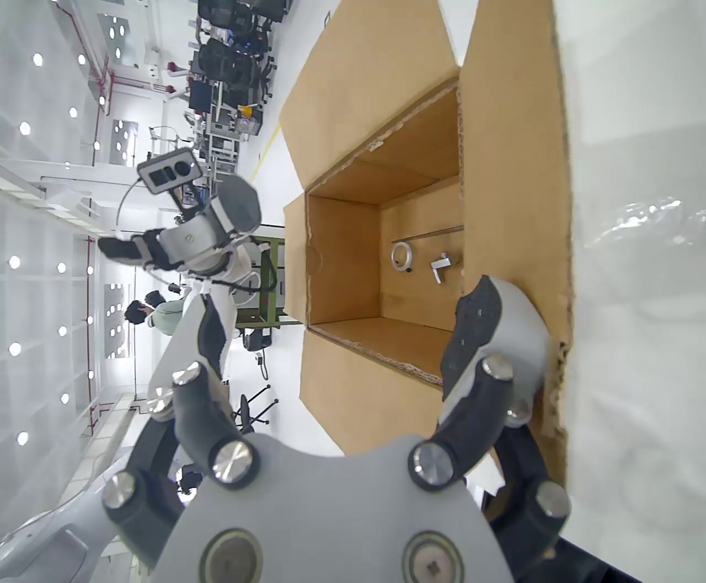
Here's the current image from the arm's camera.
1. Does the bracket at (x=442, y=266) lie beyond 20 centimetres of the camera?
yes
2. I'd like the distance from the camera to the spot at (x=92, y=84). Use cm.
467.9 centimetres
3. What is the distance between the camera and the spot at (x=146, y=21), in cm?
412.3 centimetres
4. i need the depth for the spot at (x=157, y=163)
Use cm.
29.0 centimetres
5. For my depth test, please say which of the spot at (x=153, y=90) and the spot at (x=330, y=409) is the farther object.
the spot at (x=153, y=90)
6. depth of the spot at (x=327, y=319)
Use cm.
47.5 centimetres
